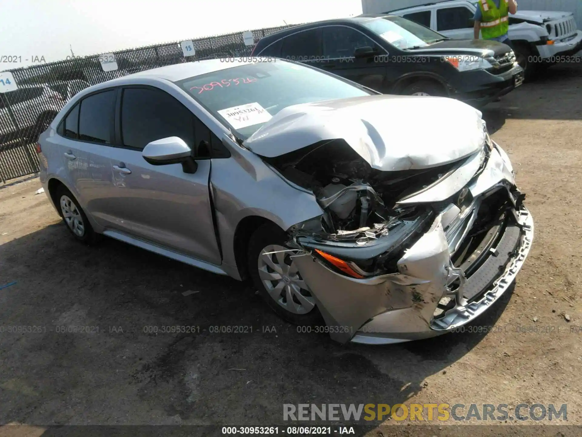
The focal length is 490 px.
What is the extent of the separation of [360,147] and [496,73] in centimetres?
514

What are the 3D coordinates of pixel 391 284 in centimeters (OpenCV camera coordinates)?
(53, 35, 258)

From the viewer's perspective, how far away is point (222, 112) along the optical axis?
3609 mm

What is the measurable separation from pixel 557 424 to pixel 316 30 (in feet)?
23.2

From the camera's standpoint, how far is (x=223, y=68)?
13.7 feet

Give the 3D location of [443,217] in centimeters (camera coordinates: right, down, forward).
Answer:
(85, -1, 272)

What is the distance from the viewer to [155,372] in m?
3.28

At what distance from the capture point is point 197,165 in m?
3.54

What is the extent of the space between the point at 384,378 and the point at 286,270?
903mm

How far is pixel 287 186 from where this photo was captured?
3.04 m

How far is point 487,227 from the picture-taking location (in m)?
3.35

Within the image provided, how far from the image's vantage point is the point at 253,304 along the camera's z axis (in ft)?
12.5

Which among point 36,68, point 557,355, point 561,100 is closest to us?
point 557,355

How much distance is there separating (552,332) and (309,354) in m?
1.49

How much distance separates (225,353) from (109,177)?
6.63ft

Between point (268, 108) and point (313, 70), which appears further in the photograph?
point (313, 70)

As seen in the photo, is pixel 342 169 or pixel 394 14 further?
pixel 394 14

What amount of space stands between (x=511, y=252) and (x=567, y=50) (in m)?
8.05

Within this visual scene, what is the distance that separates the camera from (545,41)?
364 inches

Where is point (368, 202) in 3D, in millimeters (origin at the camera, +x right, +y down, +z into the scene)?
(457, -94, 2885)

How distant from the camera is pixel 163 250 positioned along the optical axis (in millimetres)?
4191

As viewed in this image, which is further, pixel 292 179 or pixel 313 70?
pixel 313 70

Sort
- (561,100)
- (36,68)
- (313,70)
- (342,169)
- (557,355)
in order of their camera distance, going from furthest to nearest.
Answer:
(36,68), (561,100), (313,70), (342,169), (557,355)
